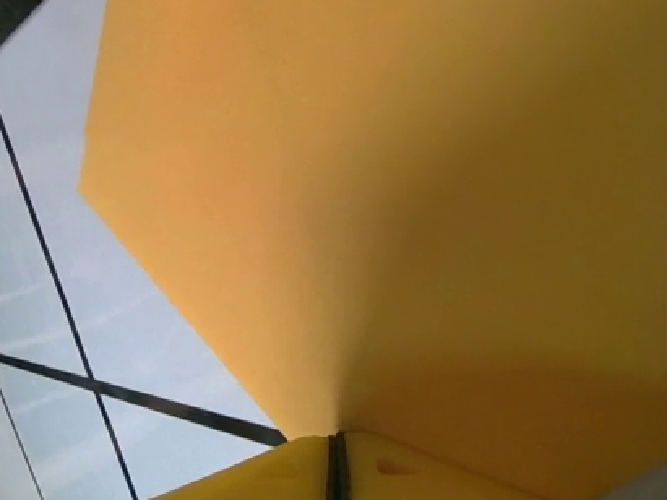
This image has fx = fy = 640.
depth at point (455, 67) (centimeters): 6
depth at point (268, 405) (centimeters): 11
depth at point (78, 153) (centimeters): 13
